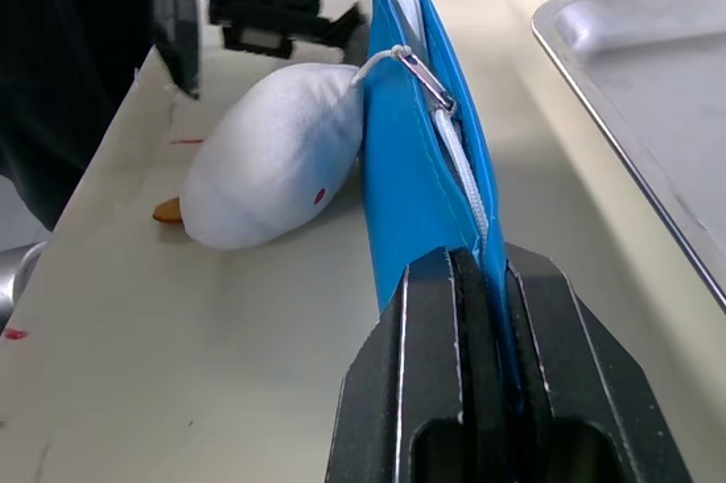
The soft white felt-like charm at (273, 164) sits 172 mm from the camera.
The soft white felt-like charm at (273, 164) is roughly 46 mm across.
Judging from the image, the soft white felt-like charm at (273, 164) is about 80 mm long.
